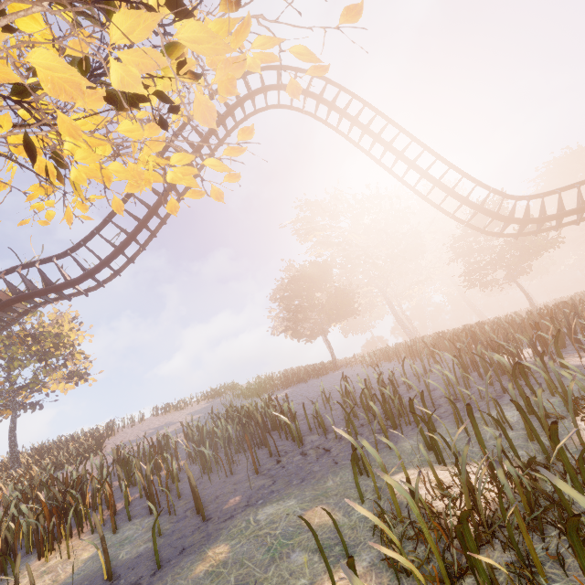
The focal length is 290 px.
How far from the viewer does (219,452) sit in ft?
32.8

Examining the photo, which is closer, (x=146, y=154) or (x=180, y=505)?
(x=146, y=154)

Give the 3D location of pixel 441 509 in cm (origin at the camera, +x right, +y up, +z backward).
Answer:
(182, -267, -359)

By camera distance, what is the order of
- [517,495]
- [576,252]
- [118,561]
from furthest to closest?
[576,252], [118,561], [517,495]

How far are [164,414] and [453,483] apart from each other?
31.5 metres

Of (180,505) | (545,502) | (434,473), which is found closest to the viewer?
(545,502)

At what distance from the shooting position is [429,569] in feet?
9.31

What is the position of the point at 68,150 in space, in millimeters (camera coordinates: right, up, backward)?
(-2926, 1854, -3814)

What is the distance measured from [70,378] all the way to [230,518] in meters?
21.9

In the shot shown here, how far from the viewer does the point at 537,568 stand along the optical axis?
7.86 feet

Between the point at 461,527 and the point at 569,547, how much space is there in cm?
117

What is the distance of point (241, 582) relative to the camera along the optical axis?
11.4 ft

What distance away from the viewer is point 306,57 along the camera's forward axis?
4.58m

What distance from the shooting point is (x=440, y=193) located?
5466 cm

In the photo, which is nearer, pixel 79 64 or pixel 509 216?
pixel 79 64

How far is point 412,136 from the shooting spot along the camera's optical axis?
17.0m

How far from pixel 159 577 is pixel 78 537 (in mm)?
4128

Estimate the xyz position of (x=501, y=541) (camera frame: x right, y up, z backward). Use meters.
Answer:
(1.96, -2.34, -2.75)

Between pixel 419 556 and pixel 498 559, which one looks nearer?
pixel 498 559

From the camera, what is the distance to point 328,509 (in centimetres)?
437

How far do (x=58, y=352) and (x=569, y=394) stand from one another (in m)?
24.2

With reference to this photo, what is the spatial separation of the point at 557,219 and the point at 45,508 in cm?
2310

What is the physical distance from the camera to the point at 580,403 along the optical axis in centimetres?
500
